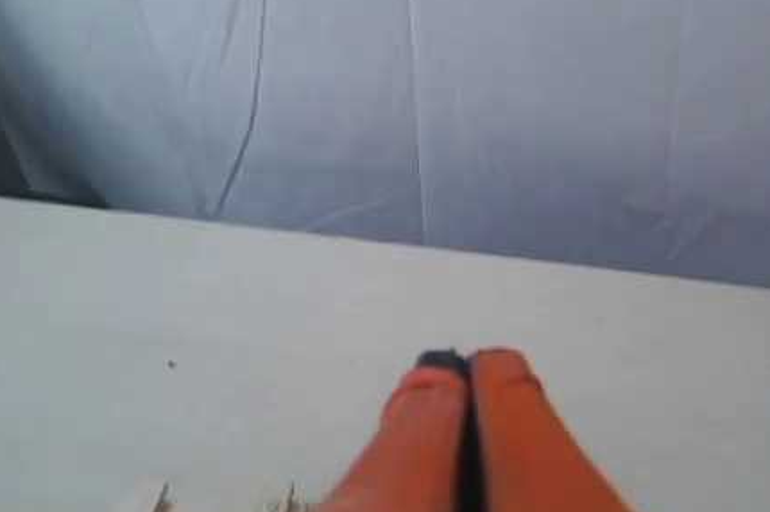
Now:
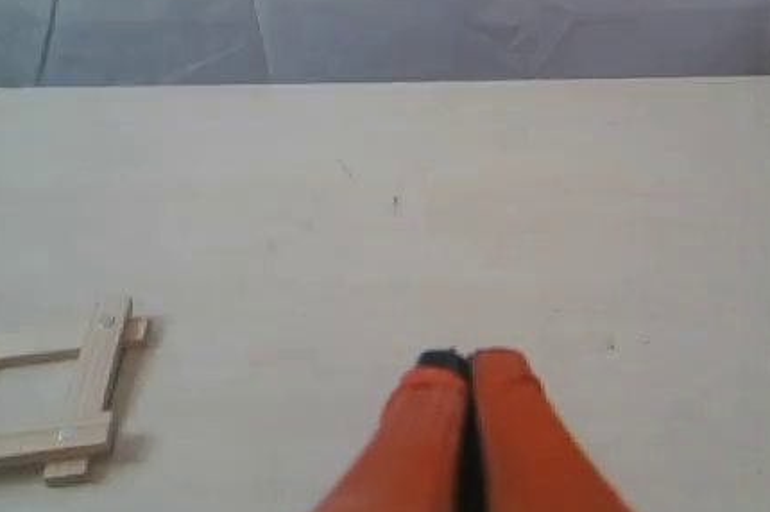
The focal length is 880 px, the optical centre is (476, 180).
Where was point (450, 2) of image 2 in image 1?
[600, 184]
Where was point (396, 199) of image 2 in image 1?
hidden
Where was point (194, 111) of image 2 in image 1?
[357, 271]
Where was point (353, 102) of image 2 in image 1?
[501, 281]
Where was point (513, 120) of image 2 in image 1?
[650, 326]
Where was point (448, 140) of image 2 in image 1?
[587, 340]
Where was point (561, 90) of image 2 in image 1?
[700, 296]
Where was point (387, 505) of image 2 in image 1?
on the gripper
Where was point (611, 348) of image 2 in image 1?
out of view
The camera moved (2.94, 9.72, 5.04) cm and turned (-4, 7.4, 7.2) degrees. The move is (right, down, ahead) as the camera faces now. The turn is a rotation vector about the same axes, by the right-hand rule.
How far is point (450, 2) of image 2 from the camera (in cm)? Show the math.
Match in image 1: (600, 184)
Lens distortion: small
Without the rotation = (600, 184) rotated by (4, -7.4, -7.2) degrees = (482, 114)
Shift in y = 114 - 2 = 112 px
Pixels from centre = 114 - 180 = -66 px
Depth = (focal length * move down - pixels from centre * move ahead) / shift = (880 * 9.72 - (-66) * 5.04) / 112 = (8553.6 - (-332.64)) / 112 = 8886.24 / 112 = 79.3 cm
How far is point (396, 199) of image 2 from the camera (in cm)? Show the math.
Match in image 1: hidden, so can't triangulate
Depth by eye ~ 57.0 cm
